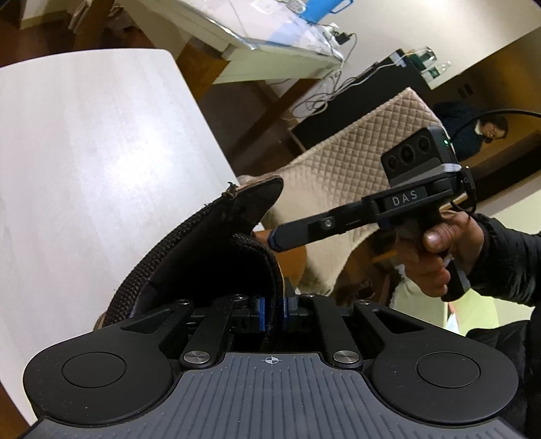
**Depth check: which is nearer the camera, the point at column 322, row 93 or the point at column 141, row 237?**
Going with the point at column 141, row 237.

**If I'm looking through this camera, how far away is the point at column 163, row 228?**
Maybe 26 cm.

**At what distance from the camera does the point at column 417, row 144 appear?**
Its depth is about 19 cm.

**Report the point-to-point distance between the point at column 107, row 101 and the point at column 141, row 237.**
About 19 cm, straight-line.

**Which has more distance from the camera: the point at column 107, row 101 or the point at column 354, row 258?**
The point at column 354, row 258 is further.

**From this vantage point, how far off is the point at column 362, row 212?**
Estimated at 16 cm.

**What is the Euclidean distance between the point at column 417, row 144 and the point at column 163, row 228?**
27 cm

